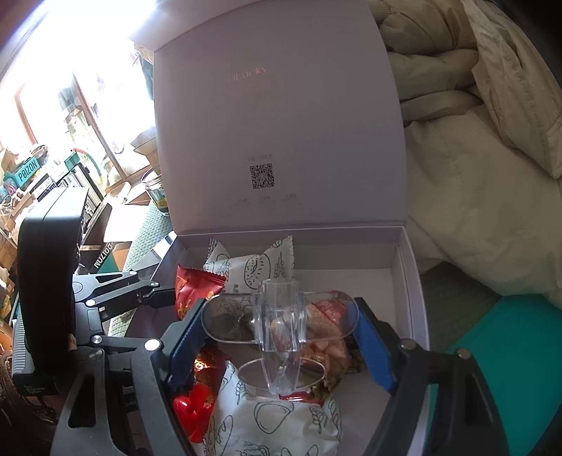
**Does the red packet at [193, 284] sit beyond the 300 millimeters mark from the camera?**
No.

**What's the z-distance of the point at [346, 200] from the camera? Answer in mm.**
Approximately 155 millimeters.

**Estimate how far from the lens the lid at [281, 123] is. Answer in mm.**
Approximately 145 millimeters.

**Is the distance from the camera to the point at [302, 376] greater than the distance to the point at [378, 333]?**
Yes.

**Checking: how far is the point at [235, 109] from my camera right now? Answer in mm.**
Approximately 149 millimeters.

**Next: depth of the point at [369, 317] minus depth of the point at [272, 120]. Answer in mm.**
Approximately -56 millimeters.

